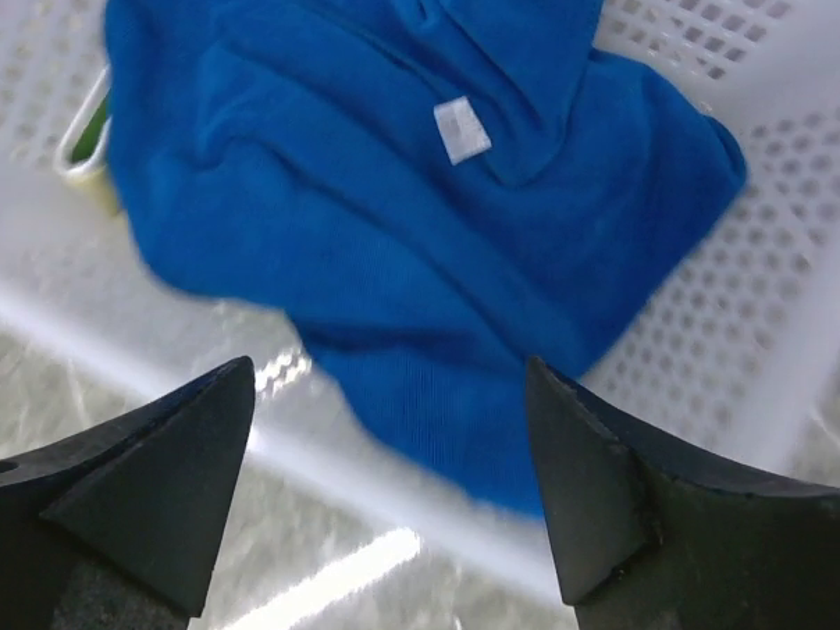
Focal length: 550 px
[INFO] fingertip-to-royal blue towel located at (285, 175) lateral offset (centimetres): left 4.6
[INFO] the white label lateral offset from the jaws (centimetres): right 3.0
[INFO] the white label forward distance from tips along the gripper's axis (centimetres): 14.3
